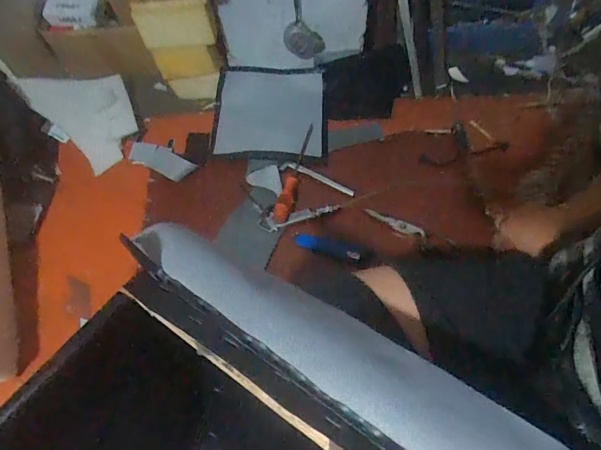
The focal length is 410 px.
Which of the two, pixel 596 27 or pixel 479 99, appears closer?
pixel 479 99

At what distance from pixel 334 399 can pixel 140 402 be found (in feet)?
1.415

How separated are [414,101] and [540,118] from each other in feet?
0.973

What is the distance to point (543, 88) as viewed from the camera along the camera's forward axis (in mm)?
1023

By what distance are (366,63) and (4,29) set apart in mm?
881

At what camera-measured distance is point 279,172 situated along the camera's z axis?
2.825ft

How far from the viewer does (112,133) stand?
35.54 inches

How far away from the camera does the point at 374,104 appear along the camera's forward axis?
117.6cm

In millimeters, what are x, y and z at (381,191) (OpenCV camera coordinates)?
(174, -71, 867)

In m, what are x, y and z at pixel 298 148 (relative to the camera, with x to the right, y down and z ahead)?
(-0.006, -0.218, 1.162)

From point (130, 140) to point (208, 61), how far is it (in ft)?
0.820

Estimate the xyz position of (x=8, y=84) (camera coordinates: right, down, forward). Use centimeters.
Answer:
(-61.5, -29.6, 85.2)

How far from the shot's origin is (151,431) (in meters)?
0.578

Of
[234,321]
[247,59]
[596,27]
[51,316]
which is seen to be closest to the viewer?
[234,321]

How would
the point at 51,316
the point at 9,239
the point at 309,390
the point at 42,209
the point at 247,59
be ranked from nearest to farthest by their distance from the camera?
the point at 309,390
the point at 51,316
the point at 9,239
the point at 42,209
the point at 247,59

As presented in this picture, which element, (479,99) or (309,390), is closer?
(309,390)

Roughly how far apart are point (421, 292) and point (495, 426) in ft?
0.713

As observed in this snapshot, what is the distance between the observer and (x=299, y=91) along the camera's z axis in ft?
3.333

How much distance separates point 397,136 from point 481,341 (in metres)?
0.631

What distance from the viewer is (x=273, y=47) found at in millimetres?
928

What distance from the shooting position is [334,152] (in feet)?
2.985

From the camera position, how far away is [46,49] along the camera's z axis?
100.2 centimetres

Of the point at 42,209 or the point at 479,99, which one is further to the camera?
the point at 479,99
